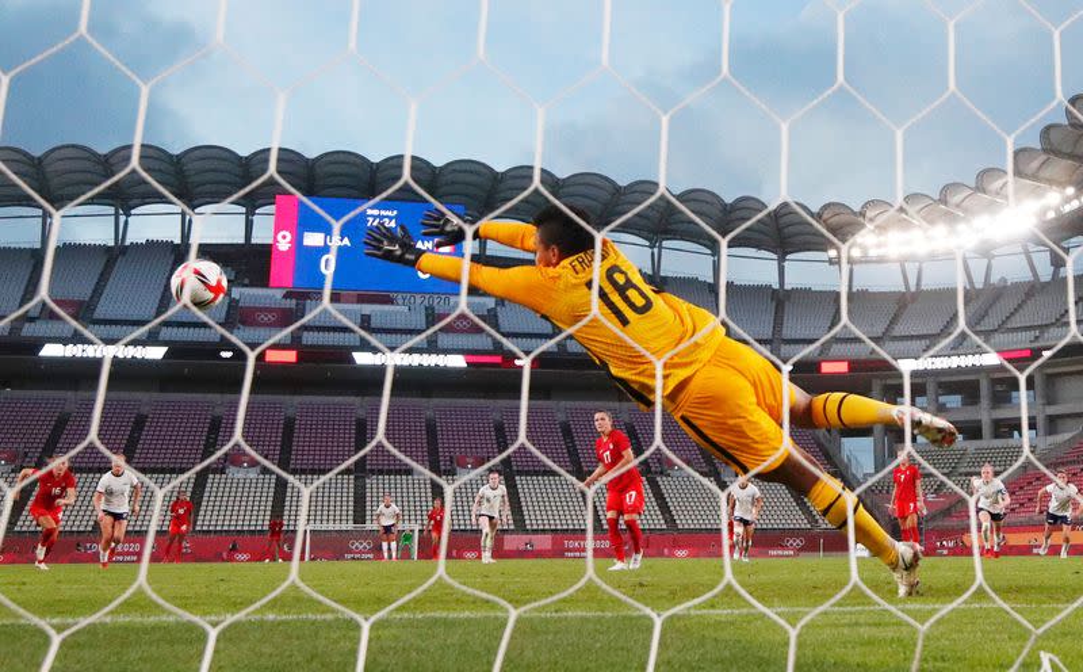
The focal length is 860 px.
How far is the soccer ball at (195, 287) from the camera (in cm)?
487.5
